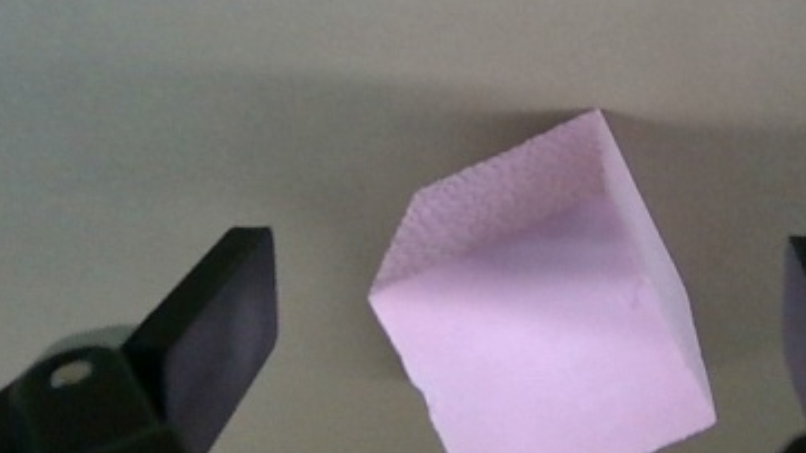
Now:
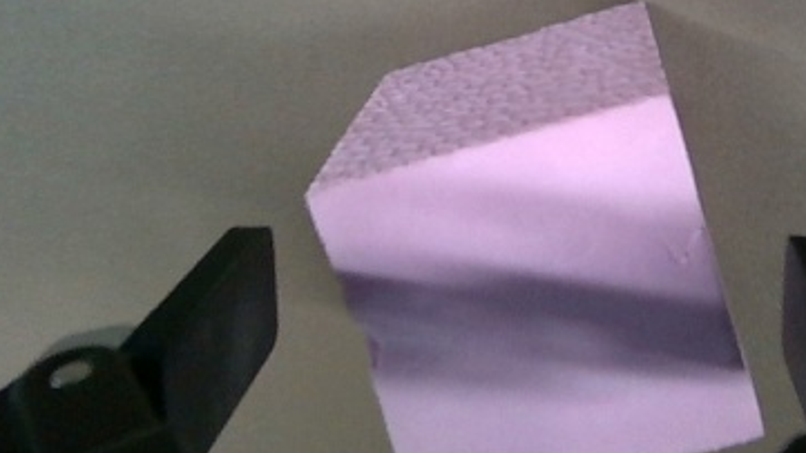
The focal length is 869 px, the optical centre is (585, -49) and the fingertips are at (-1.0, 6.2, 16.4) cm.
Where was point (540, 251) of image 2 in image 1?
[534, 313]
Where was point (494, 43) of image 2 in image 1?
[492, 157]
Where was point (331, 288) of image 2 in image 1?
[397, 365]
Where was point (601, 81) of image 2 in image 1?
[564, 184]
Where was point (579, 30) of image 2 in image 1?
[552, 139]
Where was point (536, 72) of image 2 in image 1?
[522, 180]
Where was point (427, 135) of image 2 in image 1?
[447, 240]
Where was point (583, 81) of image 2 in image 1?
[553, 185]
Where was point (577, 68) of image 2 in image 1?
[549, 174]
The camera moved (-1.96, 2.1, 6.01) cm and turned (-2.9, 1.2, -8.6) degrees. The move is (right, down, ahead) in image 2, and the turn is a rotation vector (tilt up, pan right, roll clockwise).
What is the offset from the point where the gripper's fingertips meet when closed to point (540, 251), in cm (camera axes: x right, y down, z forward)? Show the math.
Same point in image 1: (534, 313)
Lens distortion: small
Without the rotation = (534, 313) rotated by (2.9, -1.2, 8.6) degrees = (468, 251)
Shift in x = 468 - 540 = -72 px
Pixels from centre = 468 - 585 = -117 px
Depth = (focal length * move right - pixels from centre * move ahead) / shift = (869 * (-1.96) - (-117) * 6.01) / (-72) = (-1703.24 - (-703.17)) / (-72) = -1000.07 / (-72) = 13.9 cm
Right of the camera = (x - centre x) * depth / focal length = (540 - 585) * 13.9 / 869 = -0.7 cm
Down from the camera = (y - centre y) * depth / focal length = (251 - (-49)) * 13.9 / 869 = 4.8 cm
From the fingertips = (right, down, depth) - fingertips = (-0.7, 4.8, 13.9) - (-1.0, 6.2, 16.4) = (0.3, -1.4, -2.5) cm
Between the fingers? maybe
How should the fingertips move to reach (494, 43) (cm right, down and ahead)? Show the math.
Same point in image 1: (492, 157)
Lens distortion: small
Without the rotation = (492, 157) rotated by (2.9, -1.2, 8.6) degrees = (448, 94)
Shift in y = 94 - 43 = 51 px
Pixels from centre = 94 - (-49) = 143 px
Depth = (focal length * move down - pixels from centre * move ahead) / shift = (869 * 2.1 - 143 * 6.01) / 51 = (1824.9 - 859.43) / 51 = 965.47 / 51 = 18.9 cm
Right of the camera = (x - centre x) * depth / focal length = (494 - 585) * 18.9 / 869 = -2.0 cm
Down from the camera = (y - centre y) * depth / focal length = (43 - (-49)) * 18.9 / 869 = 2.0 cm
From the fingertips = (right, down, depth) - fingertips = (-2.0, 2.0, 18.9) - (-1.0, 6.2, 16.4) = (-1.0, -4.2, 2.5) cm
Between the fingers? no
